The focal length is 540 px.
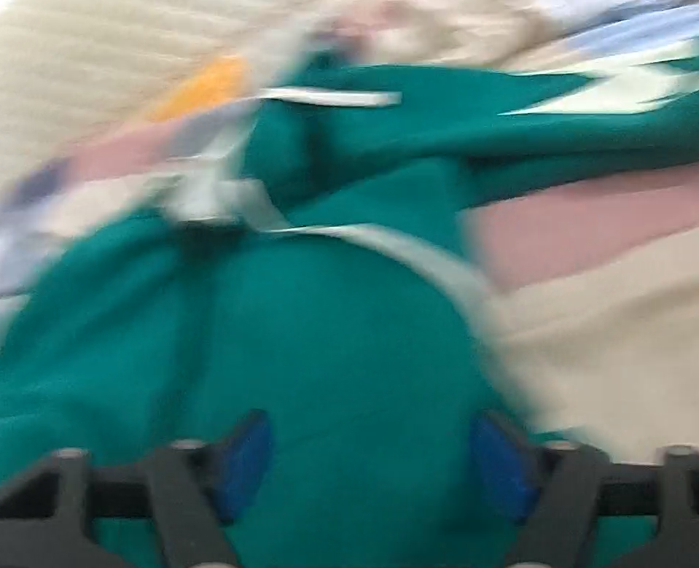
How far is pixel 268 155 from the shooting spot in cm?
45.9

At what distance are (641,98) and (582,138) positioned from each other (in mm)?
77

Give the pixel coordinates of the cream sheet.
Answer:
(692, 388)

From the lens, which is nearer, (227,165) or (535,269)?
(535,269)

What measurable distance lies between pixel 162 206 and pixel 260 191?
12.2 centimetres

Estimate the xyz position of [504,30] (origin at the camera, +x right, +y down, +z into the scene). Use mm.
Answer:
(179, -300, 566)

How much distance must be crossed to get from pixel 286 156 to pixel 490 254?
0.205m

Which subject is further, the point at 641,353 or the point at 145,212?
the point at 145,212

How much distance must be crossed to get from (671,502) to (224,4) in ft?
3.463

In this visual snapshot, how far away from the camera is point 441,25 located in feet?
1.991

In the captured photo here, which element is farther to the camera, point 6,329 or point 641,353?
point 6,329

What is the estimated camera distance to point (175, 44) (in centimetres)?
94.0

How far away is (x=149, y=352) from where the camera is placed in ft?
1.432

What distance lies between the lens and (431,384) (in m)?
0.244

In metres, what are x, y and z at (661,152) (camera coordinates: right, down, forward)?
(0.226, -0.097, 0.337)

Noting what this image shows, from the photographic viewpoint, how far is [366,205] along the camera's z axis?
395mm

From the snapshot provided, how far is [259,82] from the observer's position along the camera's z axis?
3.268ft

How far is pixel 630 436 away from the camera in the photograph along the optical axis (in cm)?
21.2
